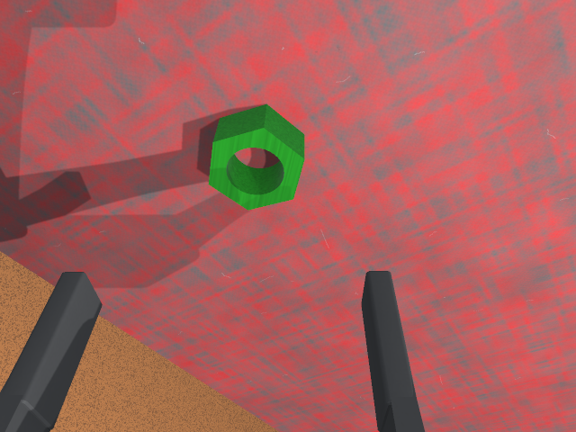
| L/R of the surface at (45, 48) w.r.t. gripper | Left |
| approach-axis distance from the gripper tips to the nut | 8 centimetres |
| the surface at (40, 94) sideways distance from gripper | 9 centimetres left |
